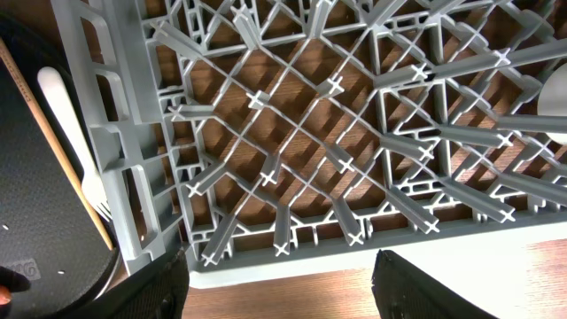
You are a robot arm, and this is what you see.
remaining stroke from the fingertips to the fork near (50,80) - 21 centimeters.
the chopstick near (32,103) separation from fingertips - 33 centimeters.
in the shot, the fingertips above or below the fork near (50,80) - Below.
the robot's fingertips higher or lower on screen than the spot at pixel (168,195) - Lower.
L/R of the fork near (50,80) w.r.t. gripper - Left.
